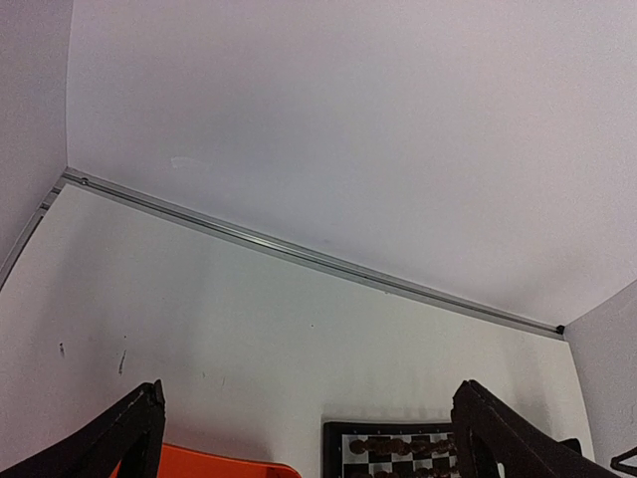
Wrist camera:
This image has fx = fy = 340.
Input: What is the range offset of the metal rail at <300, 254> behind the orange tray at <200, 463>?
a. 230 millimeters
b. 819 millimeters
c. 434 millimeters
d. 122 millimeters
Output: a
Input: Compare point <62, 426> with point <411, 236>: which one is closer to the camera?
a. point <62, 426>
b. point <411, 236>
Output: a
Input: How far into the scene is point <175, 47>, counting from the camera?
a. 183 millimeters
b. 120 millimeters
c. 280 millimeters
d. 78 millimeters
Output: c
